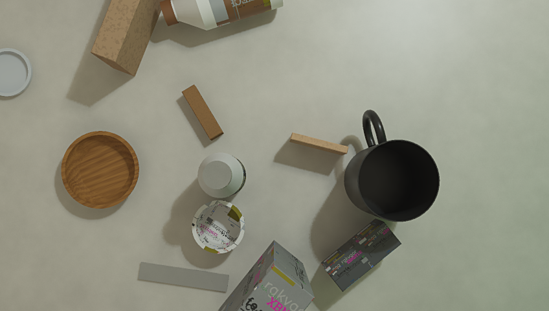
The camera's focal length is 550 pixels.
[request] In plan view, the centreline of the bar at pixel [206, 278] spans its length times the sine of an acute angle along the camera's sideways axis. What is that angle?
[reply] around 83°
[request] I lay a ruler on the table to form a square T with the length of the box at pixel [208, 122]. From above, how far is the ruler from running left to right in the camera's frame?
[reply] around 32°
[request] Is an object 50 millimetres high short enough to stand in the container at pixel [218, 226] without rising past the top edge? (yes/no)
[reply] no
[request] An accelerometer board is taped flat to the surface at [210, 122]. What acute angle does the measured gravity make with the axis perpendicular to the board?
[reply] around 0°
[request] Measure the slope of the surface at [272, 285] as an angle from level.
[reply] around 0°
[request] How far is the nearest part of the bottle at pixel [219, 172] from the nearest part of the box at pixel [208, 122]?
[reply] around 23 millimetres
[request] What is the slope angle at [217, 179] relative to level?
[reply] around 0°
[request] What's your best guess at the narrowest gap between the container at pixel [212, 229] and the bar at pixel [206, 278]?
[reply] around 31 millimetres
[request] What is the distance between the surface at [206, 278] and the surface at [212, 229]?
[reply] around 62 millimetres
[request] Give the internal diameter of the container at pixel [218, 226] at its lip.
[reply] around 53 millimetres
